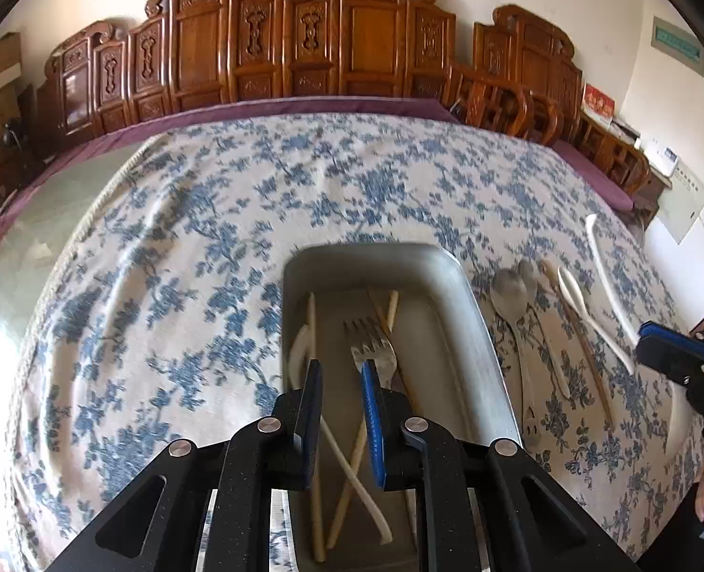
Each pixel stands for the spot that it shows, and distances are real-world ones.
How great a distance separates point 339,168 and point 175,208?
0.716 feet

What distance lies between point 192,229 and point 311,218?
0.428 feet

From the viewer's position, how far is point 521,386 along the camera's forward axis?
0.647 feet

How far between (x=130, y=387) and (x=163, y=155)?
1.339ft

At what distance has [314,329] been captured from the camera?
0.214 m

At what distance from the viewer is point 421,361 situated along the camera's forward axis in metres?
0.206

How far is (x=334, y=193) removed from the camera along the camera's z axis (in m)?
0.330

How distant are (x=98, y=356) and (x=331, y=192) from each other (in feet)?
0.986

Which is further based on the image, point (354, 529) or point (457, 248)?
point (457, 248)

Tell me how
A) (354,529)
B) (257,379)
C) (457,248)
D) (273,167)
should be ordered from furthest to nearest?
(273,167) → (457,248) → (257,379) → (354,529)

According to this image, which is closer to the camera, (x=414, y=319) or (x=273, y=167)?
(x=414, y=319)

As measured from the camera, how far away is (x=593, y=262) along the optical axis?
311 mm

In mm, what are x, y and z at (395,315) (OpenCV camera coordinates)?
(34, 23, 227)

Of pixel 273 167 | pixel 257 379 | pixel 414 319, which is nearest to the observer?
pixel 257 379

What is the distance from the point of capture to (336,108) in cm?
85.2

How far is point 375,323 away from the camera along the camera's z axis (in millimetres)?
221

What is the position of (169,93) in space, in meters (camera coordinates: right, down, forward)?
(-0.758, -0.829, 0.858)

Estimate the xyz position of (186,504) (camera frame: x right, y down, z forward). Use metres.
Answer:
(-0.039, 0.051, 0.046)

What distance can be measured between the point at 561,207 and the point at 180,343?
1.821 ft

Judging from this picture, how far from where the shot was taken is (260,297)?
0.758ft

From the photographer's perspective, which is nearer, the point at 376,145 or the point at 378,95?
the point at 376,145

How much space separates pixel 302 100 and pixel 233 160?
0.722 meters

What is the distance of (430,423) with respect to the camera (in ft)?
0.255
